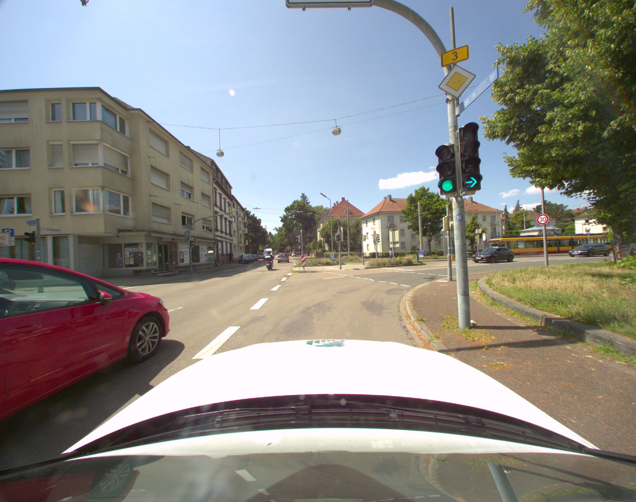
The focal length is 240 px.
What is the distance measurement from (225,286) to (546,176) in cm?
1291

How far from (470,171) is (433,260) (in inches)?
1039

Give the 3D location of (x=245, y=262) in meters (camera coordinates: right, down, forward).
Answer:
(-12.31, 2.05, 38.08)

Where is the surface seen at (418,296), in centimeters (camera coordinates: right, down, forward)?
(282, 138, 698)

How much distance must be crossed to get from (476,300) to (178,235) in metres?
21.4

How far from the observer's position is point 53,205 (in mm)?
15415

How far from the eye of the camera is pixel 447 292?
24.0 ft

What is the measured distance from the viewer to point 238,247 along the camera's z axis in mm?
49748

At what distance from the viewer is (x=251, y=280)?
12948mm

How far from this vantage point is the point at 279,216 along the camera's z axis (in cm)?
5306

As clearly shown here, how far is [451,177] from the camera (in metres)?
3.98

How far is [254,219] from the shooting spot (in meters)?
67.6

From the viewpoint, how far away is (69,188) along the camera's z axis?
15.2 m

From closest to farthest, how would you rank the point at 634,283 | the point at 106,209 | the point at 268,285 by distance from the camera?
the point at 634,283, the point at 268,285, the point at 106,209

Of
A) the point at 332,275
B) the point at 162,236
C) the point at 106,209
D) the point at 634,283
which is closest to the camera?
the point at 634,283

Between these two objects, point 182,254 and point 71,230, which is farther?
point 182,254

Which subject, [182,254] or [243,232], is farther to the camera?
[243,232]

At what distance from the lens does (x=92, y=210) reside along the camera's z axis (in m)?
15.5

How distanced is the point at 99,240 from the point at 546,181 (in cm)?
2548

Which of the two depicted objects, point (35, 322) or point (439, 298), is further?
point (439, 298)

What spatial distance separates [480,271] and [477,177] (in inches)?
536

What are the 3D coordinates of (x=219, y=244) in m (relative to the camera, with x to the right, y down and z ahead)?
(-14.40, -0.76, 33.18)

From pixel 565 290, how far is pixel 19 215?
27317mm
